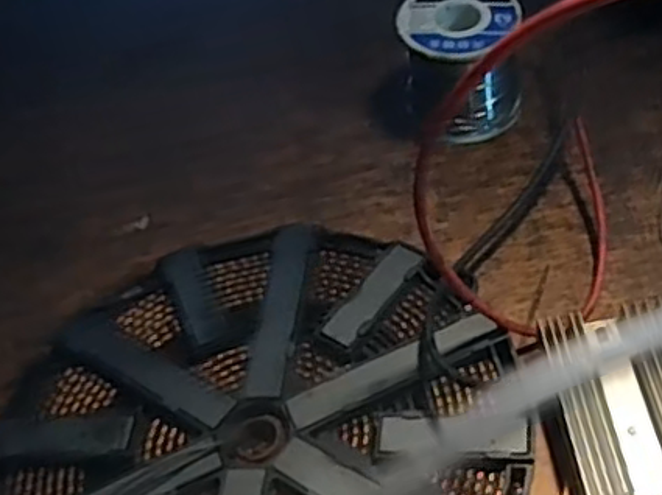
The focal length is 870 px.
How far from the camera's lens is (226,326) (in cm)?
32.5

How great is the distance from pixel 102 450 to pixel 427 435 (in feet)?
0.361

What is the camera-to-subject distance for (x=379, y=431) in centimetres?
28.8

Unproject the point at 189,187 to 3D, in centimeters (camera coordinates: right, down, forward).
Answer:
(-6.2, -2.6, 40.3)

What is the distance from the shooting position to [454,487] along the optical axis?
0.273 meters

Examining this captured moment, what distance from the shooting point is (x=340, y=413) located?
0.967ft

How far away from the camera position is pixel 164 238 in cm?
38.3

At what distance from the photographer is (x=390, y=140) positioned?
39.1 centimetres

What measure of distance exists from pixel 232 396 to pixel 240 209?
10.8cm

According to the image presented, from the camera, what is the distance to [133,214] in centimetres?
39.3

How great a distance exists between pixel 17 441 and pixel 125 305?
65 mm

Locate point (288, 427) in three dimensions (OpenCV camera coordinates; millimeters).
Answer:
(-14, 61, 294)

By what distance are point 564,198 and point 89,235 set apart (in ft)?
0.659

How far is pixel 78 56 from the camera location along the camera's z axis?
441 millimetres

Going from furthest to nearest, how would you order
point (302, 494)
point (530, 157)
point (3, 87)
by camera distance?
point (3, 87), point (530, 157), point (302, 494)

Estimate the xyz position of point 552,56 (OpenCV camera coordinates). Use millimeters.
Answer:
(107, -93, 414)

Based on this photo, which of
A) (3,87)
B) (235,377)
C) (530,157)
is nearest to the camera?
(235,377)

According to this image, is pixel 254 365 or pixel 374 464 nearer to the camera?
pixel 374 464

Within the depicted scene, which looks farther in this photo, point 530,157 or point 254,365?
point 530,157

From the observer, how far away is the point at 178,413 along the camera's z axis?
0.306m

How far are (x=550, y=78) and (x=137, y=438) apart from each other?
0.245 m

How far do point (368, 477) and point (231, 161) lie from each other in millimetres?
183

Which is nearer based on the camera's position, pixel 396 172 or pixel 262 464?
pixel 262 464
